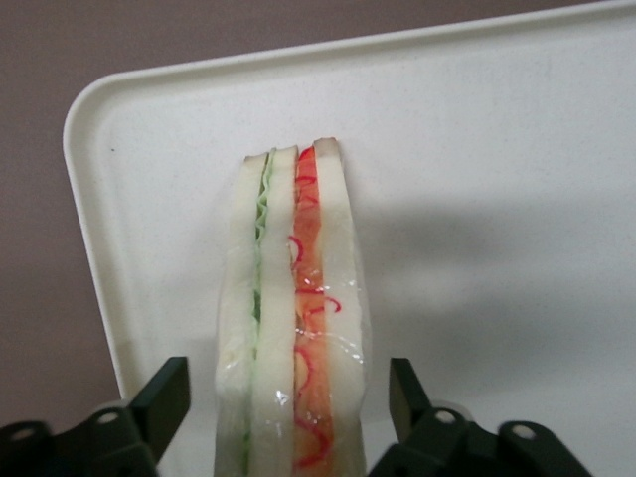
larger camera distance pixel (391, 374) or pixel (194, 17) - Pixel (194, 17)
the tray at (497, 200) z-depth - 0.190 meters
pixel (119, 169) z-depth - 0.195 meters
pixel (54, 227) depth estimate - 0.205 meters
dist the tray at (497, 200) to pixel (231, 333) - 0.143 meters
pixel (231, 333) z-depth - 0.124 meters
